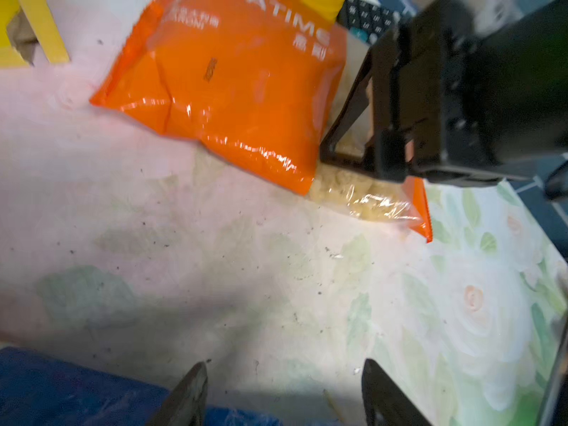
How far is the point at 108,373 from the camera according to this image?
4.58 inches

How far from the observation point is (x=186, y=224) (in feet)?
0.525

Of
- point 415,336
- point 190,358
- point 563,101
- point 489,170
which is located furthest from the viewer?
point 415,336

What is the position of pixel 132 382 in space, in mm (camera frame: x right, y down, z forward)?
(-78, 82, 117)

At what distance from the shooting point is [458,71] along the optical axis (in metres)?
0.100

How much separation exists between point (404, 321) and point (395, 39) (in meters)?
0.185

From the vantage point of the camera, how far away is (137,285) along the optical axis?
13.7 centimetres

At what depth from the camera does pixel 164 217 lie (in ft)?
0.514

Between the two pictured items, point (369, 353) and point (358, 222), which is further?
point (358, 222)

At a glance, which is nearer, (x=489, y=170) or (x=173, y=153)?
(x=489, y=170)

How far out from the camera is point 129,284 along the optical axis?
135 millimetres

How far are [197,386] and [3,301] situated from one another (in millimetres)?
116

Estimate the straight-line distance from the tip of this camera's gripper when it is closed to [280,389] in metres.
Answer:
0.067

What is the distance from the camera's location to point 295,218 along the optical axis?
19.2 centimetres

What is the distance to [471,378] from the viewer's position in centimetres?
19.9

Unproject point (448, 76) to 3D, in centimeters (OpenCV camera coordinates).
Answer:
(6.3, -4.9, 9.6)

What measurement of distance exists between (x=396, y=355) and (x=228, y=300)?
138 millimetres

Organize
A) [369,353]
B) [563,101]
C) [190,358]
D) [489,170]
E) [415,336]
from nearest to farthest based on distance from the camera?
[563,101] → [489,170] → [190,358] → [369,353] → [415,336]

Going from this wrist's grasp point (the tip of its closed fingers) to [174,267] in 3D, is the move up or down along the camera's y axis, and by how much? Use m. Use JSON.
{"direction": "up", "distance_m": 0.026}

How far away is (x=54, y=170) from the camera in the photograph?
145 mm

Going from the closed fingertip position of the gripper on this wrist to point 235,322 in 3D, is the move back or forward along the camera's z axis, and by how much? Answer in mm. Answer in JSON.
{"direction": "forward", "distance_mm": 57}

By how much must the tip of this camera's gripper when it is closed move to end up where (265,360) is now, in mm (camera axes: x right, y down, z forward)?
(-11, 28, 55)

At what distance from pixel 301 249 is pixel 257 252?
36 mm

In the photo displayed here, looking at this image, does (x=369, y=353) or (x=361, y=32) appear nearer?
(x=369, y=353)

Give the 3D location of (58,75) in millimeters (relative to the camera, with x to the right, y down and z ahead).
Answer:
(-152, -87, 169)

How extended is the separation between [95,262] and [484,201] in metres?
0.407

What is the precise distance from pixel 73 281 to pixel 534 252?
1.581ft
